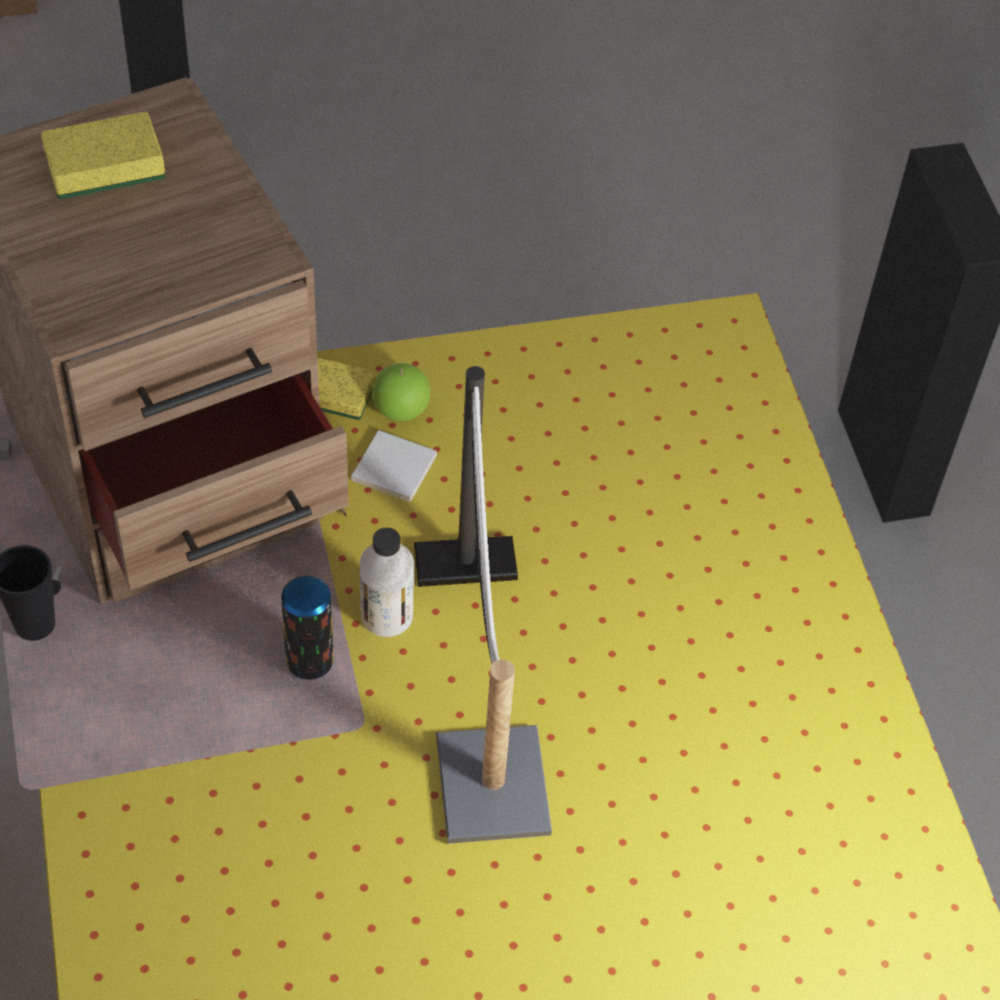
> What distance separates the bottle seen at 386,584 from the camera, in feet? Answer in a sentence.
The image puts the bottle seen at 386,584 at a depth of 7.2 feet.
> Could you estimate how far the sponge seen at 103,155 is from the camera, in feet? Answer in a sentence.
From the lens, the sponge seen at 103,155 is about 6.8 feet away.
> Now determine: the surface at 225,544 or the tile seen at 394,466, which is farther from the camera? Answer in a sentence.
Of the pair the surface at 225,544 and the tile seen at 394,466, the one farther out is the tile seen at 394,466.
> From the camera, how far is the surface at 21,473, in feet? Answer in a sentence.
Along the camera's viewing axis, the surface at 21,473 is 7.8 feet out.
> Tell me how far into the scene the can seen at 307,627 sits, measured from the camera. (in feet) Answer in a sentence.
The distance from the camera to the can seen at 307,627 is 7.0 feet.
